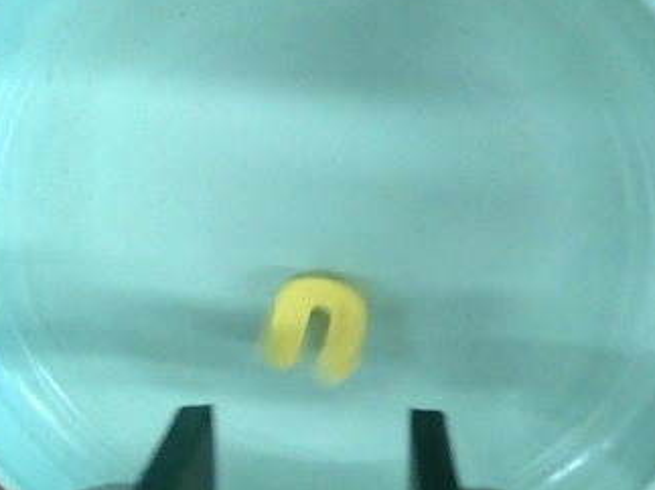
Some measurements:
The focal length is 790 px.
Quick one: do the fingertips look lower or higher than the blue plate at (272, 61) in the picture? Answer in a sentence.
The fingertips are lower in the picture.
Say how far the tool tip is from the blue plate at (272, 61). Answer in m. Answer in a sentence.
From the end effector fingertips to the blue plate it is 0.090 m.
